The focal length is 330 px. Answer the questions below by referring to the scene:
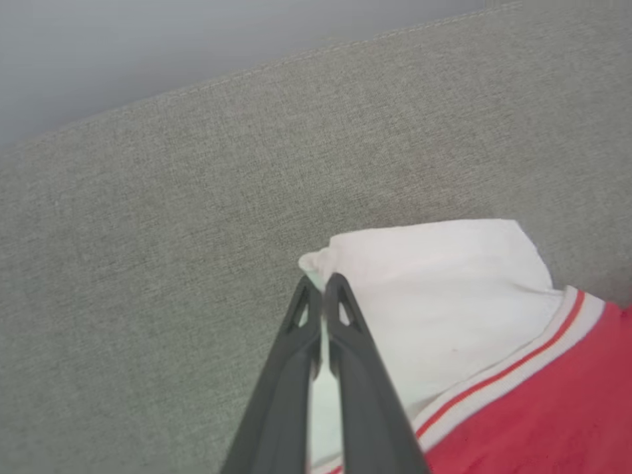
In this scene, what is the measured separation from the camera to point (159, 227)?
0.185 metres

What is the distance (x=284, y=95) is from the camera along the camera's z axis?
0.197 meters

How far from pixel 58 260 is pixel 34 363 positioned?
0.185 feet

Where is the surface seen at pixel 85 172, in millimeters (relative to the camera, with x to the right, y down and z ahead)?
(-131, -37, 188)

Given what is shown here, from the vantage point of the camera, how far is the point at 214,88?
0.198 metres

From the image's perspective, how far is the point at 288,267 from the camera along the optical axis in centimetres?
18.3

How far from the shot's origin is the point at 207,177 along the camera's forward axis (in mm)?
188

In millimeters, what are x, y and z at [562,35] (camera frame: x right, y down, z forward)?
(172, -141, 211)

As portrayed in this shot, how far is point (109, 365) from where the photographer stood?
0.177 metres

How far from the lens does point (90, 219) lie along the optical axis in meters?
0.185

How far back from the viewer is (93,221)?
185mm

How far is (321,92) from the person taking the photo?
0.648 feet

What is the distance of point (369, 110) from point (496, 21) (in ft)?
0.379

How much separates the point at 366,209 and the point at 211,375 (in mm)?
123

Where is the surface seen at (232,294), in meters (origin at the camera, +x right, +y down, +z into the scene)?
(-0.045, 0.032, 0.181)

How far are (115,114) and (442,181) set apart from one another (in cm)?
19.8

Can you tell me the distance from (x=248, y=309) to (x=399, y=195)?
0.106m

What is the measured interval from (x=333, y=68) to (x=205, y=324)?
168mm
